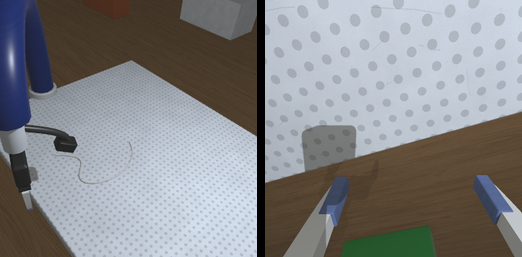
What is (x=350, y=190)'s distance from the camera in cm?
107.5

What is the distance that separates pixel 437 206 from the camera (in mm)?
1138

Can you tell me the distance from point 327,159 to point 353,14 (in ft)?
0.396

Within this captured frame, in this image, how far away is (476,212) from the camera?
1165mm

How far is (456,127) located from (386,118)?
0.060 meters

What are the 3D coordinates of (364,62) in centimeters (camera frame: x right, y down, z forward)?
(-2.0, -4.6, 11.3)

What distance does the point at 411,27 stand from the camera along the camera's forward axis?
4.02 inches

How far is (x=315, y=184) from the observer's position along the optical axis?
1.049 meters

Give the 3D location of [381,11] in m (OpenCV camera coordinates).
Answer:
(-0.007, -0.072, 0.099)

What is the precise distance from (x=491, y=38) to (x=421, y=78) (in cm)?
5.1

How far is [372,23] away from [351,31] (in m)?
0.015

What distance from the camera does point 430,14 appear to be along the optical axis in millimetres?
99

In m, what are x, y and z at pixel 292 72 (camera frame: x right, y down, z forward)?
(-0.073, -0.040, 0.117)

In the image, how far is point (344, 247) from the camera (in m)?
1.324

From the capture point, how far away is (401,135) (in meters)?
0.141

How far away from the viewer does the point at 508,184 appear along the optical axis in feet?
3.366
